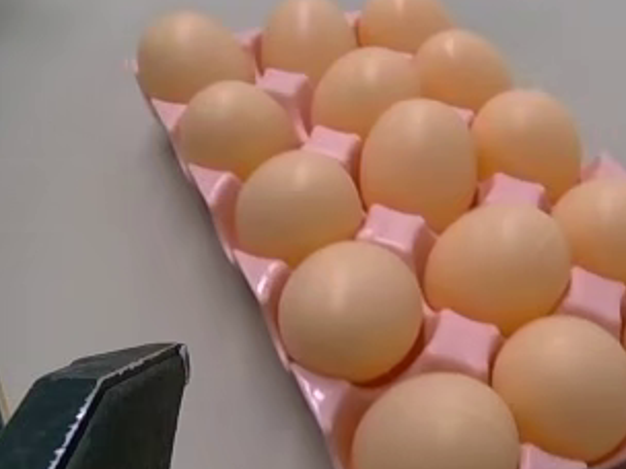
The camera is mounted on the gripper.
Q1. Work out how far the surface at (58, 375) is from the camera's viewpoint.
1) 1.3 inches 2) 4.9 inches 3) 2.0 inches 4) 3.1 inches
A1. 4) 3.1 inches

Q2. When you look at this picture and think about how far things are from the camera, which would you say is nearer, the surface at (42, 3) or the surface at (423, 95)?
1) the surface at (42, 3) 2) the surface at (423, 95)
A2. 2) the surface at (423, 95)

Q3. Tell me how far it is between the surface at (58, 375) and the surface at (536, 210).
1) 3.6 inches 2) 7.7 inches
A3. 2) 7.7 inches

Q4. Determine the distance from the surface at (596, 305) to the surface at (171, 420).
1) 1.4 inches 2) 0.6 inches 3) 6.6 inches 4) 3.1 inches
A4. 3) 6.6 inches

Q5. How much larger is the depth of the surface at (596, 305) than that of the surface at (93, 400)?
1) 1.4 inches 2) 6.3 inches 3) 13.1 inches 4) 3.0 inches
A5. 2) 6.3 inches

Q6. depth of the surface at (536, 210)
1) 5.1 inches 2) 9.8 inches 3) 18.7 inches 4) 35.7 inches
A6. 2) 9.8 inches

